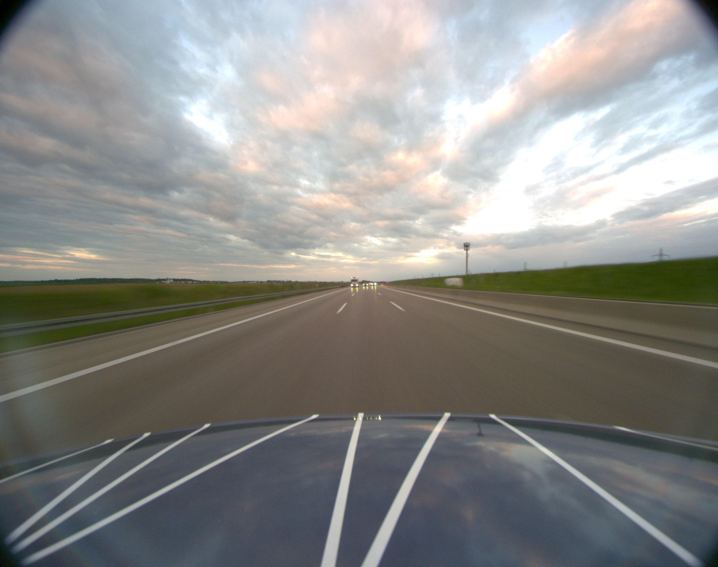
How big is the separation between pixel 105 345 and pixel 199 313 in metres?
6.78

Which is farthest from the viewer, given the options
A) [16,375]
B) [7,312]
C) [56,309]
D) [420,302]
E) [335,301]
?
[335,301]

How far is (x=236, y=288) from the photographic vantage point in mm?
24538

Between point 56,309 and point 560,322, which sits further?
point 56,309

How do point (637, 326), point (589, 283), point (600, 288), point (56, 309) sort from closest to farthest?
point (637, 326), point (56, 309), point (600, 288), point (589, 283)

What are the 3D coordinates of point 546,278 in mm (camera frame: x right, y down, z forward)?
(31919, -756, 43289)

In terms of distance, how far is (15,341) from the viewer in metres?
6.39

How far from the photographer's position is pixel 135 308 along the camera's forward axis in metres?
13.0

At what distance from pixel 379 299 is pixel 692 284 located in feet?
92.4

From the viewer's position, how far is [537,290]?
4109 centimetres

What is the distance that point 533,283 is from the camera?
147 ft

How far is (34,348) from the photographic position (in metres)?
7.15

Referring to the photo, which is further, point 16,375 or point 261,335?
point 261,335

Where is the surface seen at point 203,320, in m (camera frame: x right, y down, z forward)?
(-7.70, 1.84, 12.78)

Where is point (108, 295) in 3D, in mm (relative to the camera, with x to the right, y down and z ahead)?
(-12063, 590, 12450)

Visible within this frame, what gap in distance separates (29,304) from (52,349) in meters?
4.45

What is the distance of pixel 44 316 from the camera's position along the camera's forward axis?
9363 mm

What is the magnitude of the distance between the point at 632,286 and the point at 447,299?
930 inches

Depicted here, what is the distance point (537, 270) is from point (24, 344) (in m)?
61.0

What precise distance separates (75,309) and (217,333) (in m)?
6.71

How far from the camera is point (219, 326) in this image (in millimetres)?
10684

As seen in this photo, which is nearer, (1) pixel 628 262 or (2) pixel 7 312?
(2) pixel 7 312

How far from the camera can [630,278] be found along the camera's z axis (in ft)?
96.0
